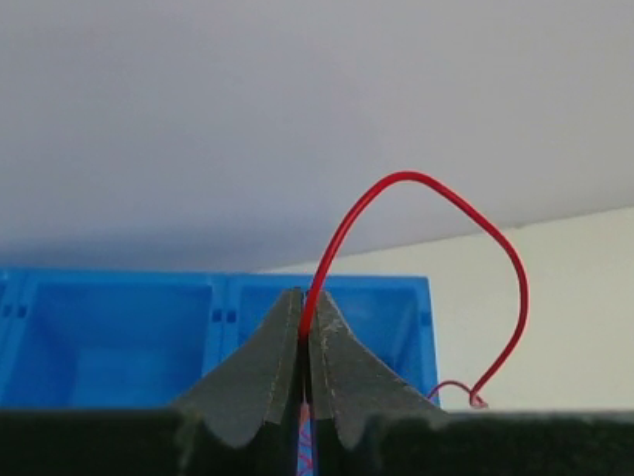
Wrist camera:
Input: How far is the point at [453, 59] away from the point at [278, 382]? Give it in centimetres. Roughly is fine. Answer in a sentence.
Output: The distance is about 39cm.
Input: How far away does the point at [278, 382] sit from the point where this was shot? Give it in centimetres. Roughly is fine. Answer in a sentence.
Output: It's 9cm away.
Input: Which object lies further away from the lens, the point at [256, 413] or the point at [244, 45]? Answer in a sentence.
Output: The point at [244, 45] is the more distant one.
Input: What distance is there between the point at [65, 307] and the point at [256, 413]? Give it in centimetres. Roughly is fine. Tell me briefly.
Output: About 44cm.
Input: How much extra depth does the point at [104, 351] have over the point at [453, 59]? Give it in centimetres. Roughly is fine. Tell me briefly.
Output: Roughly 10cm.
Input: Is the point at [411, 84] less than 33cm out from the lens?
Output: No.
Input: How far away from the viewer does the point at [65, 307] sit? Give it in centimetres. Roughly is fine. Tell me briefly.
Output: Looks like 47cm.
